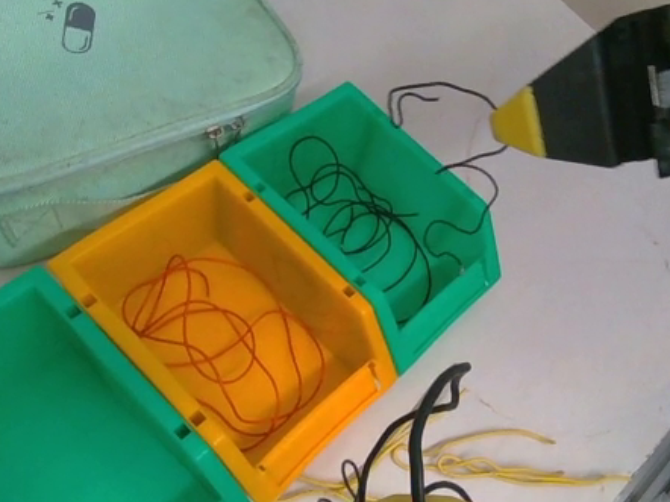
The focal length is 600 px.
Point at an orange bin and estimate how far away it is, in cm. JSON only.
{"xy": [264, 346], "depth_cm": 41.2}
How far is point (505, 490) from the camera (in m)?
0.421
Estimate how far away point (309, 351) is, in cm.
41.9
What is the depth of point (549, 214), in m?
0.540
